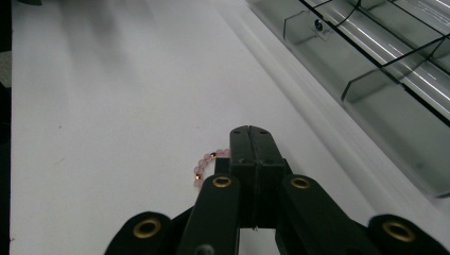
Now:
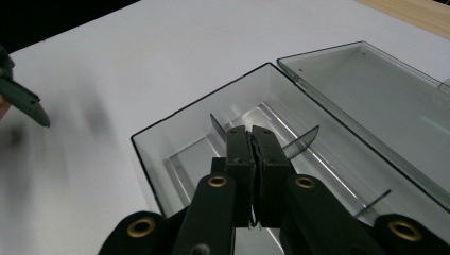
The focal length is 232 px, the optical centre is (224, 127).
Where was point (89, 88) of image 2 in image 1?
out of view
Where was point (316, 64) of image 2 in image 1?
out of view
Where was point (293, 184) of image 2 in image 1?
on the gripper
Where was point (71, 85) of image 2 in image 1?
out of view
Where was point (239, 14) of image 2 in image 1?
out of view
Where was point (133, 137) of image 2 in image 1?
out of view
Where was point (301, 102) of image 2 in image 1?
out of view
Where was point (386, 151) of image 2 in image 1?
out of view
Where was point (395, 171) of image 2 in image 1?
out of view
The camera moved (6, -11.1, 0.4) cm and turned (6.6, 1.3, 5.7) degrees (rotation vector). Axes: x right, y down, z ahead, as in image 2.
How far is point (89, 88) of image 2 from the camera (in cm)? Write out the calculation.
In image 1: out of view, so can't triangulate
Depth: about 28.1 cm
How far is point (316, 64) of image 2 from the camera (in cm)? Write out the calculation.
In image 1: out of view, so can't triangulate
Depth: about 24.1 cm
